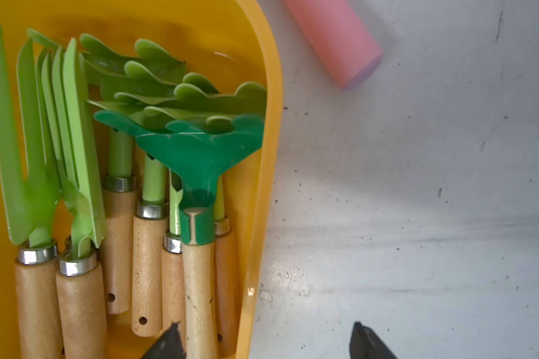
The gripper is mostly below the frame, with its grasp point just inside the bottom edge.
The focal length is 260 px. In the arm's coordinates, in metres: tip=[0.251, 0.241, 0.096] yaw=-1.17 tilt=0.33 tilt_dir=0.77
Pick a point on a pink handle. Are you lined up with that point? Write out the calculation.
Pink handle: pixel (347, 48)
Spot straight below the gripper: (287, 254)
Offset right in the image ≈ 0.030 m
Offset up in the image ≈ 0.111 m
Image right, in the arm's axes = (cos(yaw), sin(yaw)) = (cos(-1.17), sin(-1.17)) = (0.390, -0.921)
Image up, in the arm's axes = (-sin(yaw), cos(yaw)) = (0.921, 0.390)
Move = offset right × image right + offset up × image up = 0.030 × (0.390, -0.921) + 0.111 × (0.921, 0.390) = (0.114, 0.016) m
New position = tip + move = (0.251, 0.241) + (0.114, 0.016) = (0.365, 0.257) m
Length of the move = √(0.114² + 0.016²) = 0.115 m
Lined up (within 0.02 m)? 0.115 ≥ 0.02, so no
